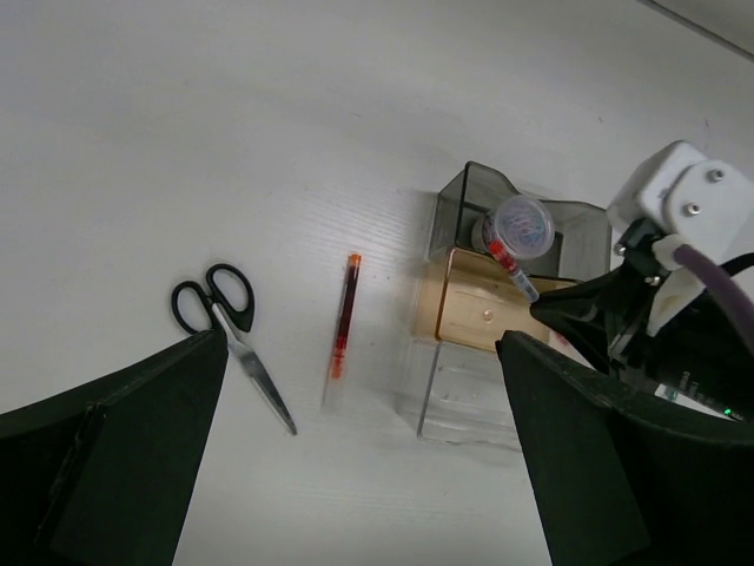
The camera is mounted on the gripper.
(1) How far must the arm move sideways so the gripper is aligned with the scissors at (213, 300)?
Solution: Left by 13.0 centimeters.
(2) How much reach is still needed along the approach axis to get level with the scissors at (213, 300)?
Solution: About 15.0 centimeters.
